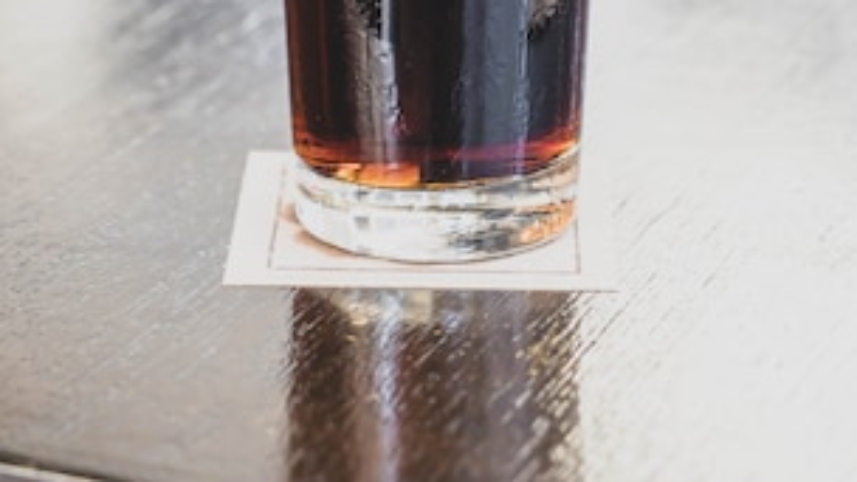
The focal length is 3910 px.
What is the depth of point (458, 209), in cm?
77.6
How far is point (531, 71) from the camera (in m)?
0.783
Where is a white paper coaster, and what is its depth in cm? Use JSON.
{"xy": [331, 266], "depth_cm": 77.2}
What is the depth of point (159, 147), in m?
0.842
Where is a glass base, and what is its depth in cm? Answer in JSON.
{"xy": [438, 212], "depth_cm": 77.5}
